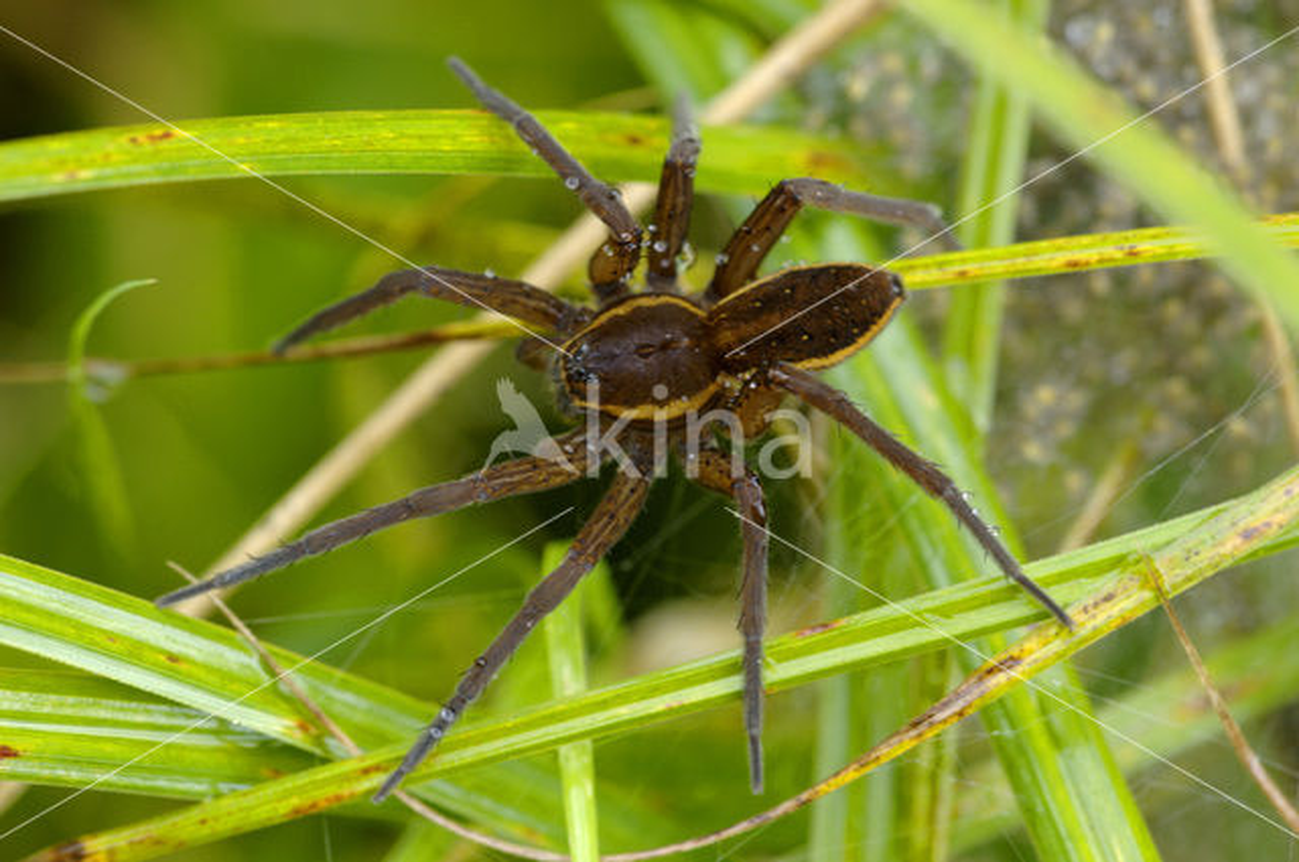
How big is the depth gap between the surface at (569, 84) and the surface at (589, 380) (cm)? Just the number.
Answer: 2.2
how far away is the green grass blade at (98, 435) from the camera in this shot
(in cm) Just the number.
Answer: 9.1
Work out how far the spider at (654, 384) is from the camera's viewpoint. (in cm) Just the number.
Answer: 8.5
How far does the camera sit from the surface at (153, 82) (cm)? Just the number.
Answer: 10.5
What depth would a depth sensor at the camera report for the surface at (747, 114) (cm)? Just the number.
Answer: 9.5
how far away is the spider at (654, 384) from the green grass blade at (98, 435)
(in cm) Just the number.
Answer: 3.1
